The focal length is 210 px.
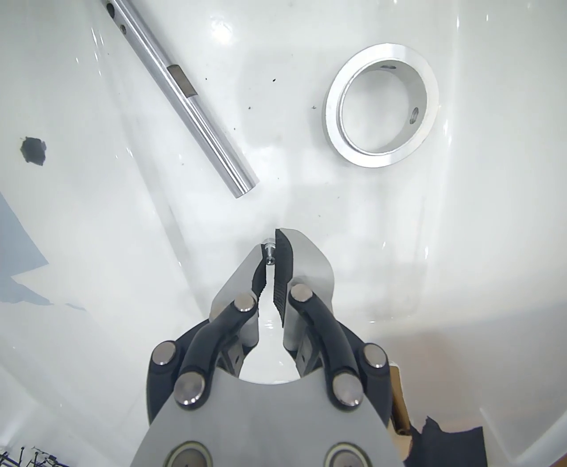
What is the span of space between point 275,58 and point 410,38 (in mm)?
68

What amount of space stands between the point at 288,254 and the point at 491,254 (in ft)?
0.49

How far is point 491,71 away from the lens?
0.10 meters

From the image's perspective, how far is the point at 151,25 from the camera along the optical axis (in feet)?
0.33

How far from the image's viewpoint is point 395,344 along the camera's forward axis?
0.580ft

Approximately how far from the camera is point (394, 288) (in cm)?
16.1

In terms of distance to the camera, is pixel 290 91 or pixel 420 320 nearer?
pixel 290 91

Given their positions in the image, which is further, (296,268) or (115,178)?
(115,178)

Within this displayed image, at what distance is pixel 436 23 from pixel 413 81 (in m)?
0.03

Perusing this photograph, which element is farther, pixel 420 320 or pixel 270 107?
pixel 420 320

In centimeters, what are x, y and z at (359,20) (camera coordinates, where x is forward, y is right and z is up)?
(9.5, 4.1, 10.4)

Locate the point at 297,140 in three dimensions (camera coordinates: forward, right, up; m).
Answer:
(0.122, 0.012, 0.053)

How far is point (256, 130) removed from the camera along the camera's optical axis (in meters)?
0.12

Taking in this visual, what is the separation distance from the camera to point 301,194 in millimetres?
136

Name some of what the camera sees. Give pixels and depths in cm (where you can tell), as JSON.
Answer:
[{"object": "small screw", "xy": [268, 257], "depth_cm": 12.2}, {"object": "steel rod", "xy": [186, 102], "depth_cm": 11.3}, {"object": "broad metal ring", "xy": [380, 104]}]

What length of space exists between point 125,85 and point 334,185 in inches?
5.27

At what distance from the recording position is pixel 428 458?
9.6 centimetres

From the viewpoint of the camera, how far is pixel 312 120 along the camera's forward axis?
11.6 cm
